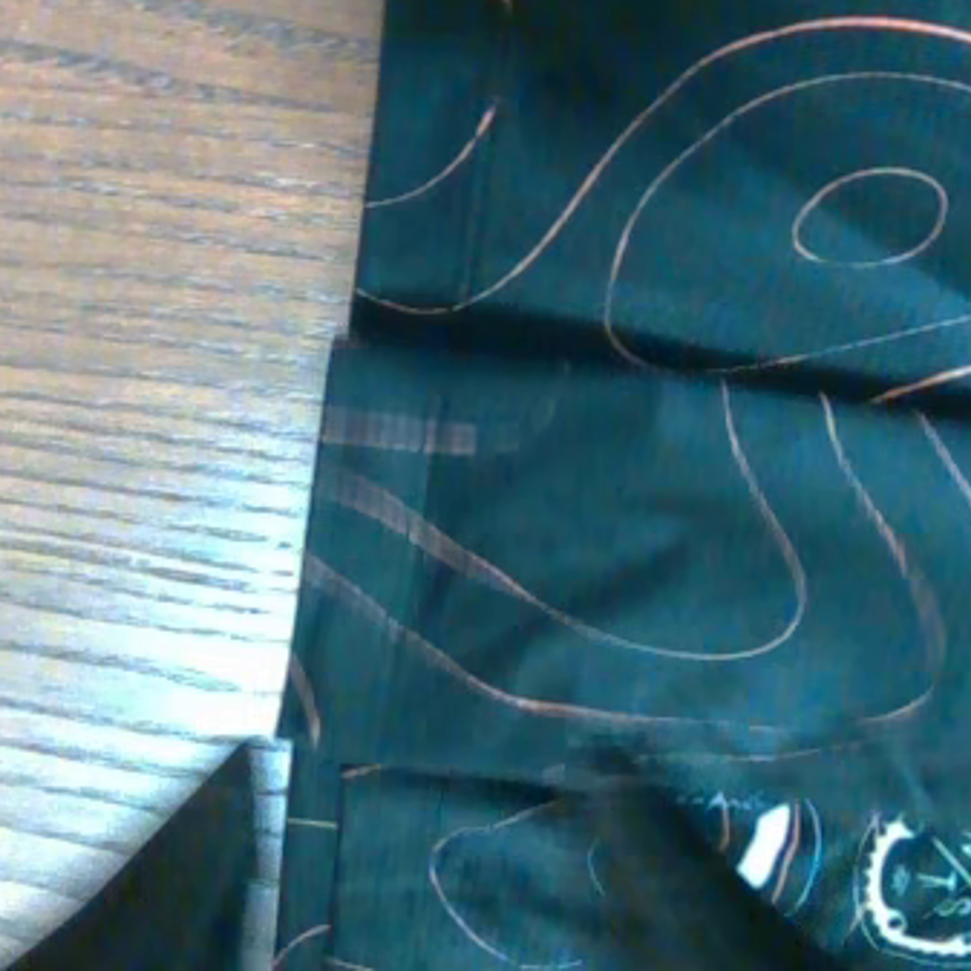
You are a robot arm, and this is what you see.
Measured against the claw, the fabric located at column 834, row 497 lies right.
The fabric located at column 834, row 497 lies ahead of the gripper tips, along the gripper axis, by 73 mm.
